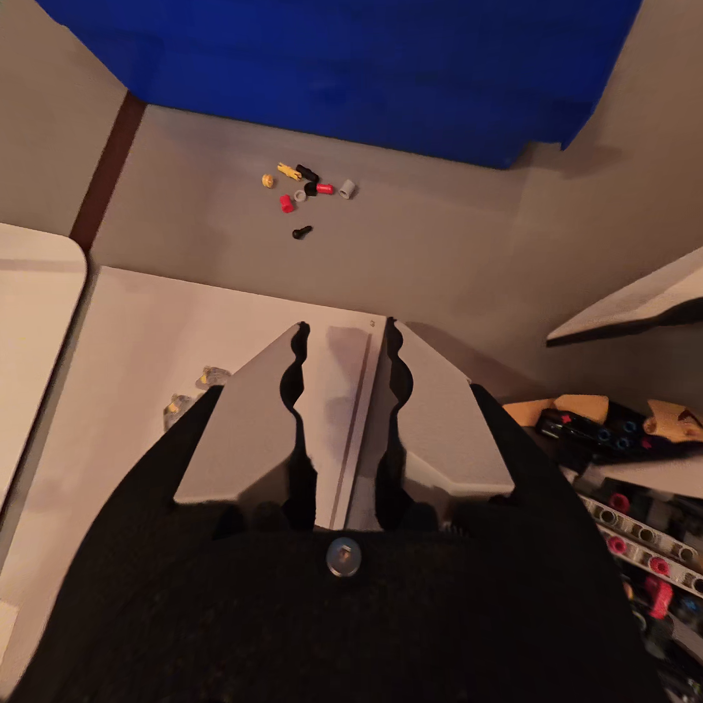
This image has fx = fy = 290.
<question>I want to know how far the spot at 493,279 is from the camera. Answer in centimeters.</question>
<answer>16.9</answer>
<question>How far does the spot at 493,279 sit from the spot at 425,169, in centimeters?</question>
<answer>8.2</answer>
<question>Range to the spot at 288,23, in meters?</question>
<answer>0.130</answer>
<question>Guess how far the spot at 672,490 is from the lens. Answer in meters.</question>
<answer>0.086</answer>
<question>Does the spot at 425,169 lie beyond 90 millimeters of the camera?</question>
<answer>yes</answer>
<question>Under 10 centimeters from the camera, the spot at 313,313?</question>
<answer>no</answer>
